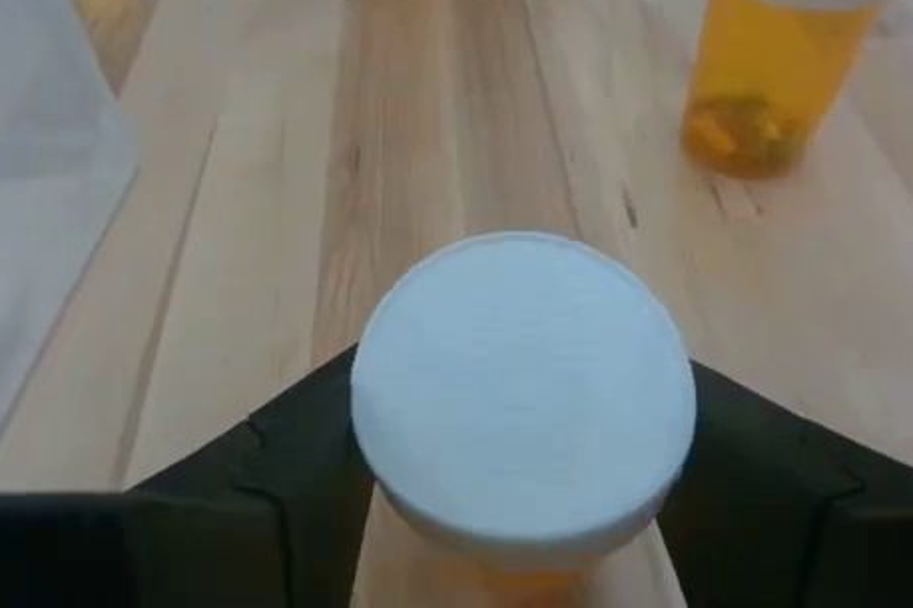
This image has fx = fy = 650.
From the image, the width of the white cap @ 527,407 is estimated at 0.04 meters.
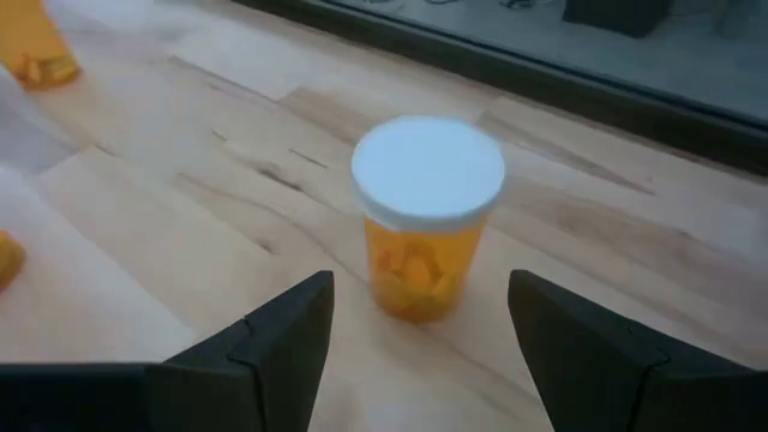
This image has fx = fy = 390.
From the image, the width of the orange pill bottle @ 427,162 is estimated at 0.04 meters.
